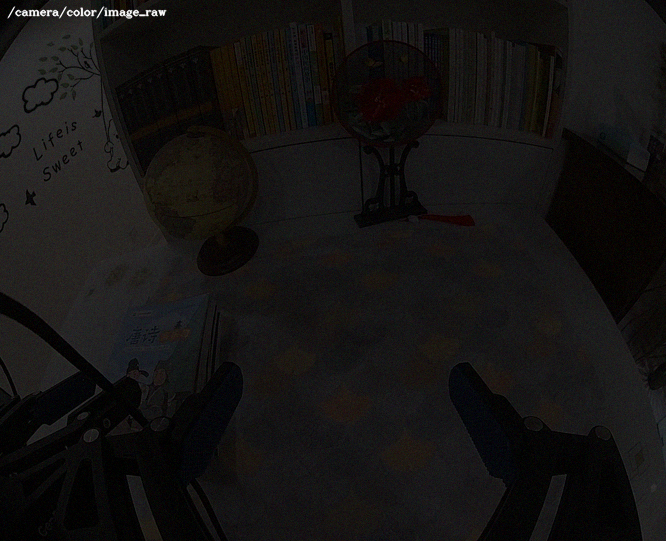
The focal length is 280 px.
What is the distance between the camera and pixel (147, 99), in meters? Its depth is about 0.388 m.
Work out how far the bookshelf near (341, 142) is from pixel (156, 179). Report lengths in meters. Estimated: 0.339 m.
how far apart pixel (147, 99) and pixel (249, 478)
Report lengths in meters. approx 0.669 m
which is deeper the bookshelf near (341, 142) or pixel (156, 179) The bookshelf near (341, 142) is more distant.
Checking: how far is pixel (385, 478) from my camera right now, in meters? Roughly 0.231 m.
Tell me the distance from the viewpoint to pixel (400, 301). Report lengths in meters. The depth is 0.405 m.
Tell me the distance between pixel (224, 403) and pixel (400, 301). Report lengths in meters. Roughly 0.345 m in a straight line.
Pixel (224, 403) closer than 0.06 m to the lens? no
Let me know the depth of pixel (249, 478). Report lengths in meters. I'd say 0.240 m.
